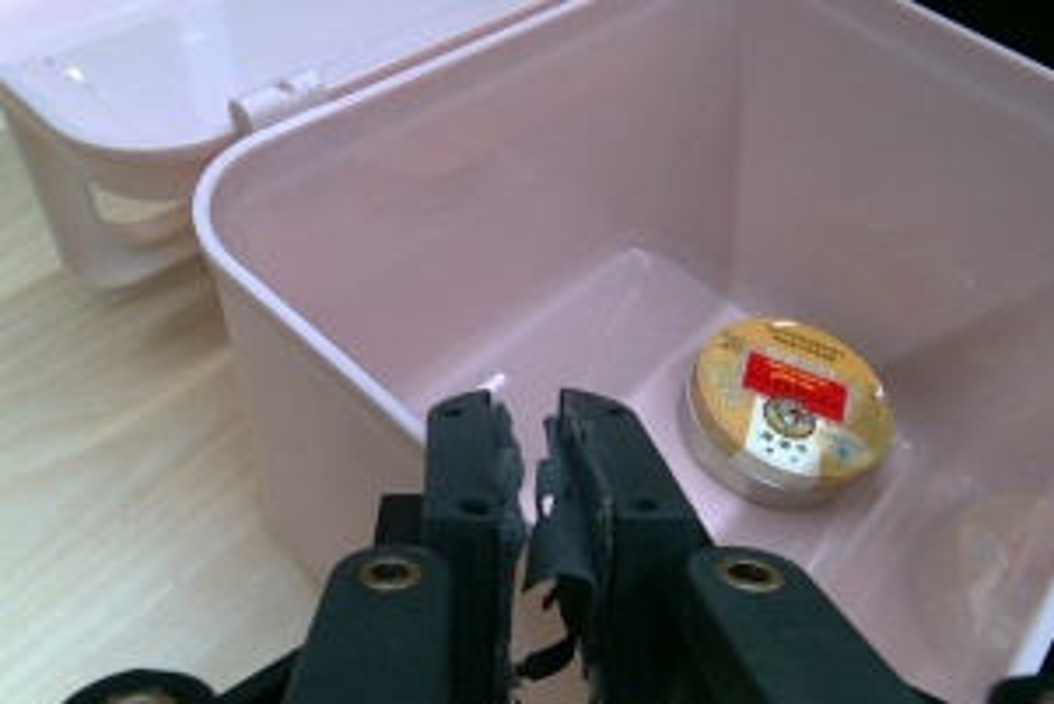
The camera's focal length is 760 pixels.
If the hand sits mid-frame, which side of it, left or right, has more room to spare because of the lid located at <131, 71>?
Answer:
right
Say the lid is blown rightward. Does it drift toward the middle or the edge of the image?
Answer:
the middle
From the middle of the image, which direction, left or right, should a sideways sweep go so that it meets the round tin located at <786, 408> on its way to the border?
Answer:
right
